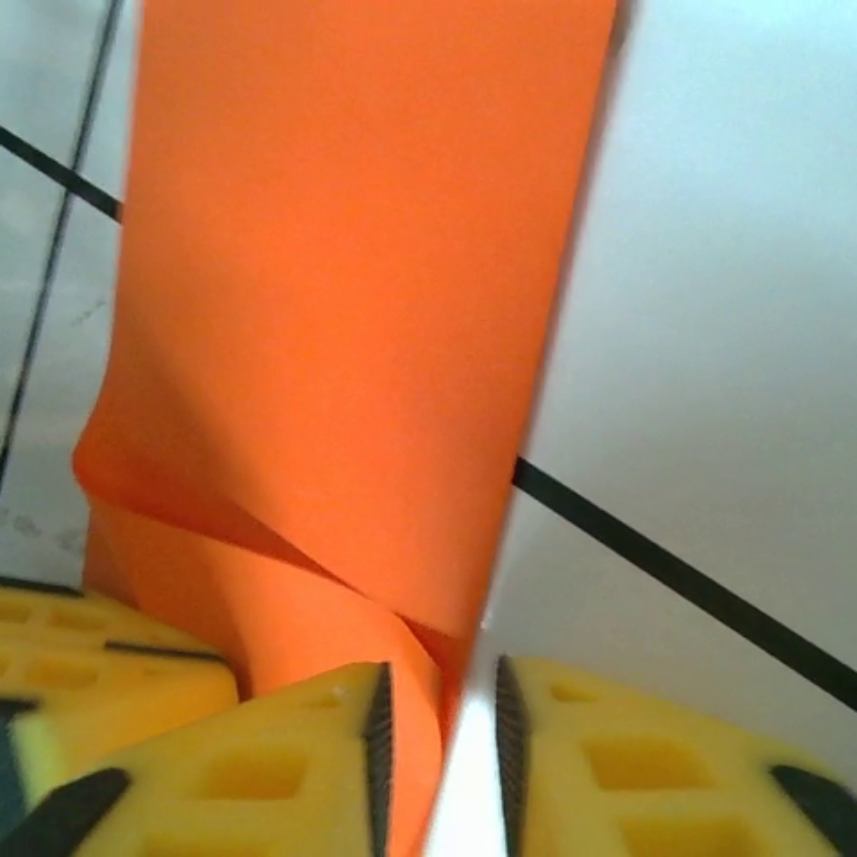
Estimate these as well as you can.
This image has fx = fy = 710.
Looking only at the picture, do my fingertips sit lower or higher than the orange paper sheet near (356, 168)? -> Lower
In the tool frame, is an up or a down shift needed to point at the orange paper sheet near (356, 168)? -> Up
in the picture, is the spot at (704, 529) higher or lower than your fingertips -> Higher
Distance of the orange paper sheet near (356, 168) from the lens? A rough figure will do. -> Roughly 0.11 meters
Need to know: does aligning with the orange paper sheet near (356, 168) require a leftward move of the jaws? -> Yes
